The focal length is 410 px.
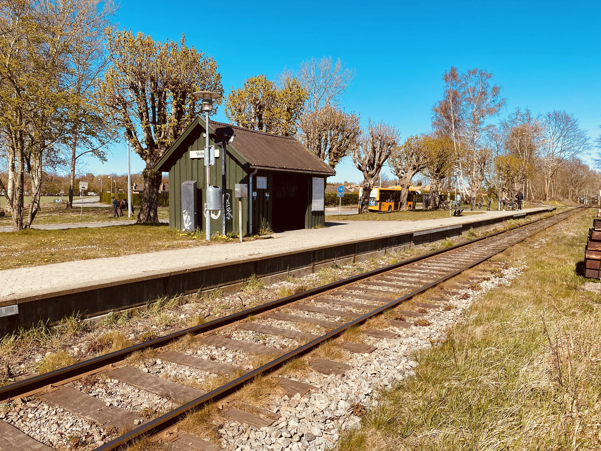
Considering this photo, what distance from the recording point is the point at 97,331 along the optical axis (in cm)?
590

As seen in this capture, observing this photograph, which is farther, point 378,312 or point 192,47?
point 192,47

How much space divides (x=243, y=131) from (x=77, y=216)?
21118 millimetres

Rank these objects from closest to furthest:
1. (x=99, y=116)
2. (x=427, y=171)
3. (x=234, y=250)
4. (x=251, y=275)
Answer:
(x=251, y=275) < (x=234, y=250) < (x=99, y=116) < (x=427, y=171)

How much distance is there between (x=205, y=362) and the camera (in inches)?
187

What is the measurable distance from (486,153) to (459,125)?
4.59 metres

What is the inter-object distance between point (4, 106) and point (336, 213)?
1234 inches

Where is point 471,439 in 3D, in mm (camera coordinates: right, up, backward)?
(1299, -1620, -3094)

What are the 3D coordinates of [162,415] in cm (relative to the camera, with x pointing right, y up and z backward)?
(-115, -158, -339)

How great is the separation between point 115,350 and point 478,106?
49.1 meters

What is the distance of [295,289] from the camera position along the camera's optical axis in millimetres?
8539

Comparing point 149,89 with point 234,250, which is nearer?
point 234,250

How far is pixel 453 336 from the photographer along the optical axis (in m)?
5.38

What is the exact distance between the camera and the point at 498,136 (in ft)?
194

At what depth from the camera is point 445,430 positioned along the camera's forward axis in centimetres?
317

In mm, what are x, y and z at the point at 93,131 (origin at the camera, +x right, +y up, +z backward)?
(-9127, 4122, -17984)

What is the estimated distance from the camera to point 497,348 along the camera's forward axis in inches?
188

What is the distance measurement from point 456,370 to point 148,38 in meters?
22.4

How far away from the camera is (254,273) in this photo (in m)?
8.92

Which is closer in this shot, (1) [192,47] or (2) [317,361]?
(2) [317,361]

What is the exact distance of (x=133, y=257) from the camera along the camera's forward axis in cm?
1039

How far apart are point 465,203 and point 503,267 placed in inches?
2300

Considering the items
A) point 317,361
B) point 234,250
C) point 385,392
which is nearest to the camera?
point 385,392
